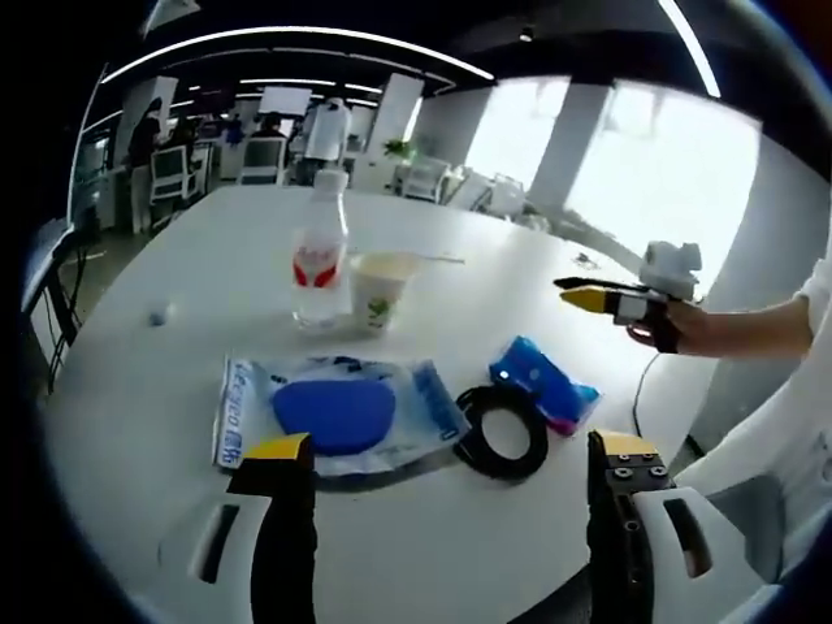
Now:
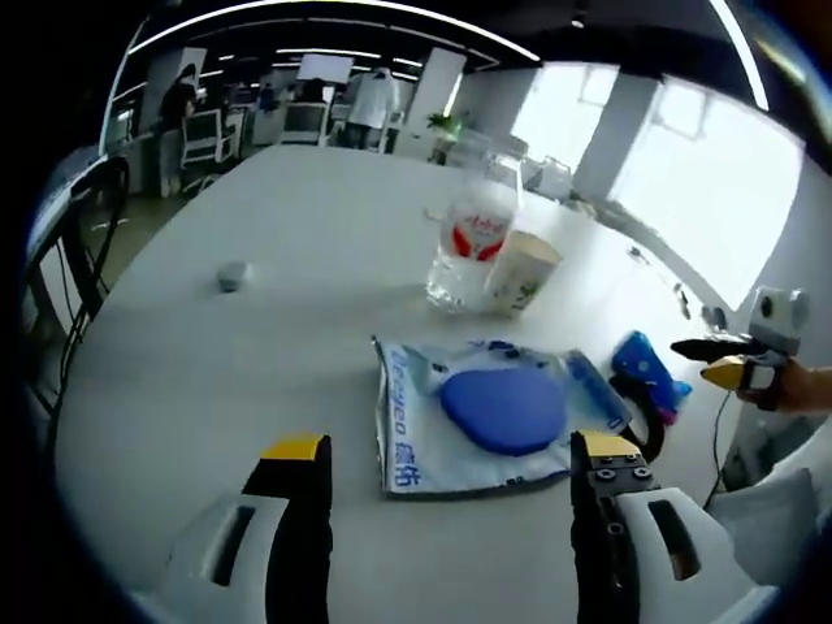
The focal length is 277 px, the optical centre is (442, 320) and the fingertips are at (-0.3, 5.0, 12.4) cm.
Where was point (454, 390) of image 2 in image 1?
[282, 398]
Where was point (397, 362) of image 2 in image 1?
[242, 373]
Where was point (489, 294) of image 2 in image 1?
[352, 314]
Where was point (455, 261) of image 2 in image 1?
[298, 289]
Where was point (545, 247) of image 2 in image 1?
[408, 267]
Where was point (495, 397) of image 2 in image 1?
[321, 404]
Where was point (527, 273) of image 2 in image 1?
[372, 293]
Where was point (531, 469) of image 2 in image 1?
[332, 468]
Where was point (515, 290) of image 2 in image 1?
[365, 309]
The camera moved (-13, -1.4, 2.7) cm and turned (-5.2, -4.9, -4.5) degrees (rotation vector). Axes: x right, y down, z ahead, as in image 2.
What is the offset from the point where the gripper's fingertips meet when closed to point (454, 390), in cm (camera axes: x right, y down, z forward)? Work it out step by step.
Match in image 1: (282, 398)
Lens distortion: too large to triangulate
Depth ≈ 19.1 cm
Right of the camera ≈ 0.8 cm
Down from the camera ≈ 5.0 cm
Offset = (right, down, depth) - fingertips = (0.8, 5.0, 19.1) - (-0.3, 5.0, 12.4) = (1.1, 0.0, 6.7) cm
Between the fingers? no
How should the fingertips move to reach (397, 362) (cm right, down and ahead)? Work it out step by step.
Match in image 1: (242, 373)
Lens distortion: too large to triangulate
Depth ≈ 18.1 cm
Right of the camera = (x - centre x) · depth / focal length = (397 - 442) · 18.1 / 277 = -2.9 cm
Down from the camera = (y - centre y) · depth / focal length = (362 - 320) · 18.1 / 277 = 2.7 cm
Offset = (right, down, depth) - fingertips = (-2.9, 2.7, 18.1) - (-0.3, 5.0, 12.4) = (-2.6, -2.3, 5.7) cm
Between the fingers? no
